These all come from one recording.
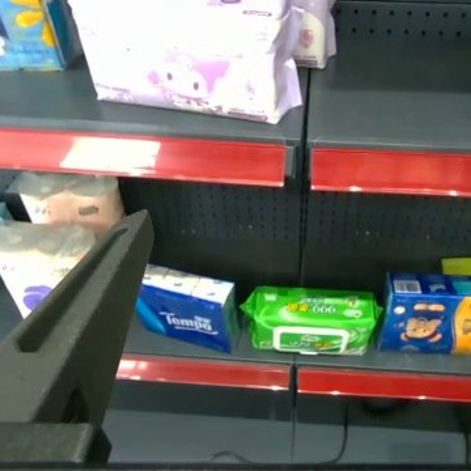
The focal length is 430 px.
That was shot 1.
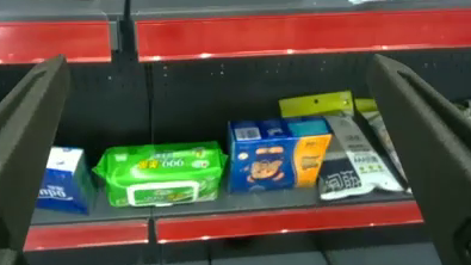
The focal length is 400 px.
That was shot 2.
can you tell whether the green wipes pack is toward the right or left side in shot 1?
Right.
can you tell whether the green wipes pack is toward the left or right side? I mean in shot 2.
Left.
